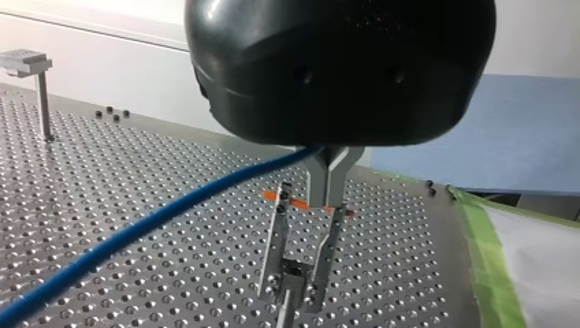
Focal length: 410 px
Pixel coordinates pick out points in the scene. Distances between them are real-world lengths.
The straight-line distance between point <445, 217> and point <90, 99> is 1048 mm.
In this image, the depth of point <199, 305> is roughly 335 mm.
The distance of point <199, 305> from point <437, 182> is about 451 mm.
The Euclidean distance from point <129, 118> to point <62, 33> measures 655 mm.
In camera coordinates, point <129, 118> has a depth of 674 mm.
When point <62, 33> and point <445, 217> are compared by distance to the camera, the closer is point <445, 217>.
The camera sees point <289, 67> at a depth of 82 mm.
